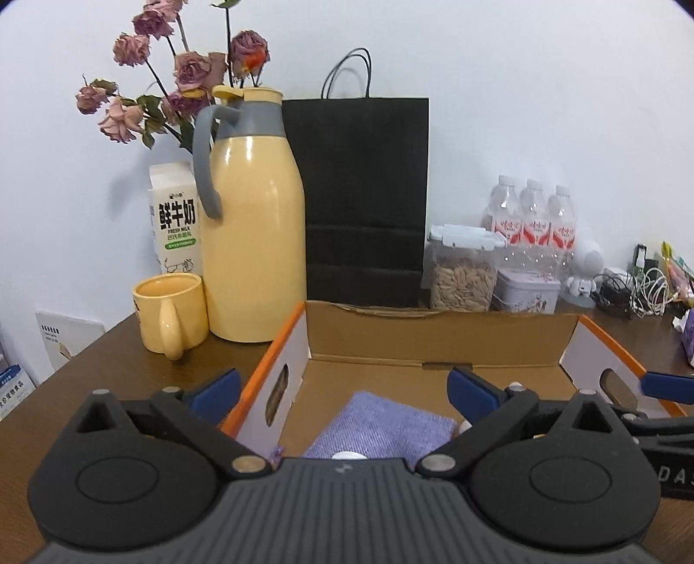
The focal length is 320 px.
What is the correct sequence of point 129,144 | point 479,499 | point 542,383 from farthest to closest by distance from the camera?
point 129,144 → point 542,383 → point 479,499

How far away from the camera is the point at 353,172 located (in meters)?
0.453

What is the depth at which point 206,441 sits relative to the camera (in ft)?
0.215

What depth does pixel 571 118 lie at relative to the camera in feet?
1.520

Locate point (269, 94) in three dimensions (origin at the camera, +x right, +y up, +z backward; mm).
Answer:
(-91, 233, -328)

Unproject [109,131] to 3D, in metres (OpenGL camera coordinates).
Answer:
(-0.331, 0.223, -0.324)

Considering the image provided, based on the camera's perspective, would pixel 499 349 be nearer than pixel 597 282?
Yes

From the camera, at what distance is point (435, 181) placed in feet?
1.793

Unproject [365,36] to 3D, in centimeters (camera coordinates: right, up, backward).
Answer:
(3.6, 46.5, -46.1)

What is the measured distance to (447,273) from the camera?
1.536 feet

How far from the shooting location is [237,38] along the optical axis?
324 millimetres

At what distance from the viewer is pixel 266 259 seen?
1.196 feet

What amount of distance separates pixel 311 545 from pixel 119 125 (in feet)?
1.663

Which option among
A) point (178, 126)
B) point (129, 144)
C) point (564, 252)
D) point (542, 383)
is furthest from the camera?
point (129, 144)

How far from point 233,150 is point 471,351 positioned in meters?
0.348

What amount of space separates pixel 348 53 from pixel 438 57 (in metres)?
0.165

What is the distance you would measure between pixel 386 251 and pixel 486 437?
42.4 cm

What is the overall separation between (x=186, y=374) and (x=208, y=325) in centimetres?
10.1

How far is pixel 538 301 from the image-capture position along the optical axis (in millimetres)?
460

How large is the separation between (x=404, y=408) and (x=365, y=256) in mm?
271

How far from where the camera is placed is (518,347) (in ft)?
1.070

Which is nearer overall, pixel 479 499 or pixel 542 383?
pixel 479 499

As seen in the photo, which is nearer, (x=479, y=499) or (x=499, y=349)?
(x=479, y=499)
